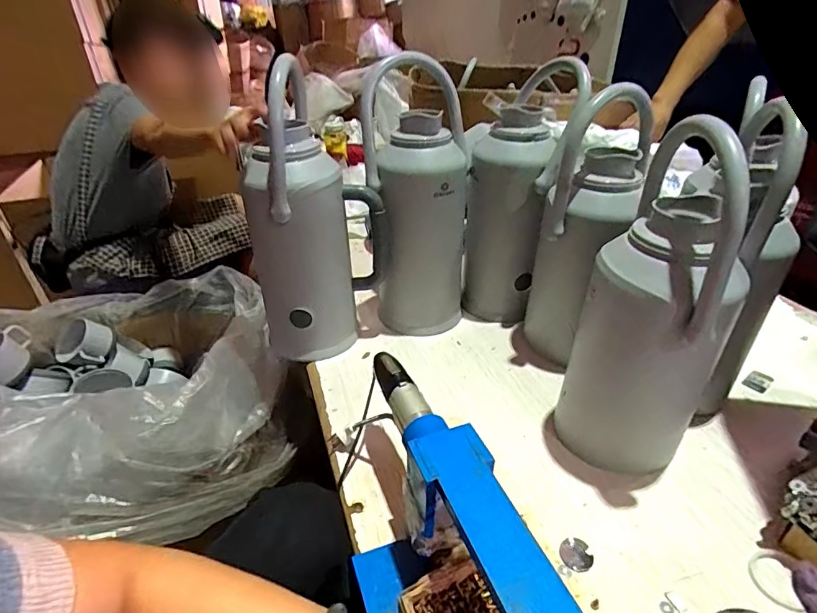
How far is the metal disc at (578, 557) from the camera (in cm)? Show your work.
Endpoints: (576, 537), (576, 572)
Actual size ~ 4.0 cm
Size in the image = 572 - 537 = 35 px
Focal length ~ 460 px
Distance = focal length * actual size / size in the image = 460 * 4.0 / 35 = 52.6 cm
